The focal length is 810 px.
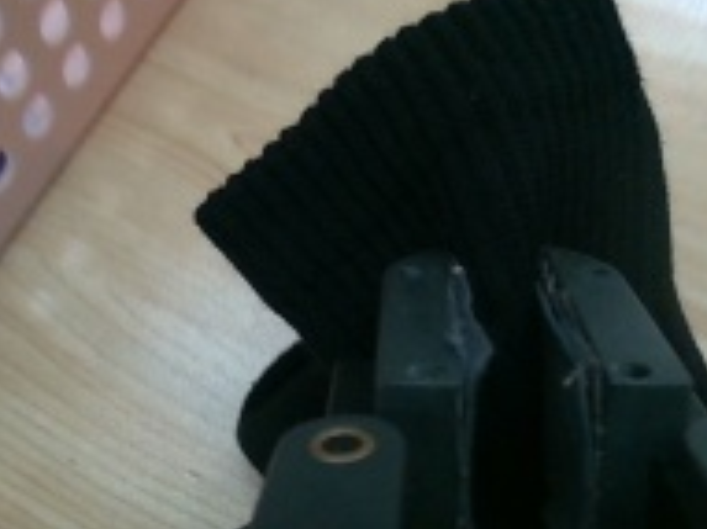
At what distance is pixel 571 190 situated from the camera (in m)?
0.12

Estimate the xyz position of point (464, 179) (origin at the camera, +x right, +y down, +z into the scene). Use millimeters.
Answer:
(16, -12, 115)

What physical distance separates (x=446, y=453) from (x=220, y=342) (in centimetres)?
11.4

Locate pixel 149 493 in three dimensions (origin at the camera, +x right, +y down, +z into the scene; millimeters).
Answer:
(-42, 48, 173)

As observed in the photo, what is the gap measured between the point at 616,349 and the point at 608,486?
0.01 m

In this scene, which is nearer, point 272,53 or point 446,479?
point 446,479

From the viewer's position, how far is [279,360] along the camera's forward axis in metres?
0.18

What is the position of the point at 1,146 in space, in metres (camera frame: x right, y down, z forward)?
(-0.073, -0.025, 0.175)

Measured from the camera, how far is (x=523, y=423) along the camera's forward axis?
0.10 meters

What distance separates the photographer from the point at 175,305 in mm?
188

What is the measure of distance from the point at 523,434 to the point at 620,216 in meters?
0.05

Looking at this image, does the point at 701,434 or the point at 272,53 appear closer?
the point at 701,434

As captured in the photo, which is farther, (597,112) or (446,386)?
(597,112)

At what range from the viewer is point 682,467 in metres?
0.07

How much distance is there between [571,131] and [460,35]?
0.02m

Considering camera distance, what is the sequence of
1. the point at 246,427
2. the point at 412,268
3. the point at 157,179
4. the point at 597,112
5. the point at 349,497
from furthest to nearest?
the point at 157,179, the point at 246,427, the point at 597,112, the point at 412,268, the point at 349,497

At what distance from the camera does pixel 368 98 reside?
0.396 feet

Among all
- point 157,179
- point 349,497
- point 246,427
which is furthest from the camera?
point 157,179

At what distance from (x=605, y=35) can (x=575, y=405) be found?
0.08 m

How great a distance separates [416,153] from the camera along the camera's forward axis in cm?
11.8

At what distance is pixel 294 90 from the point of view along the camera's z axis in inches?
8.29

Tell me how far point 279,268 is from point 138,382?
7.0cm

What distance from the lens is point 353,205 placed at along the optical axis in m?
0.12
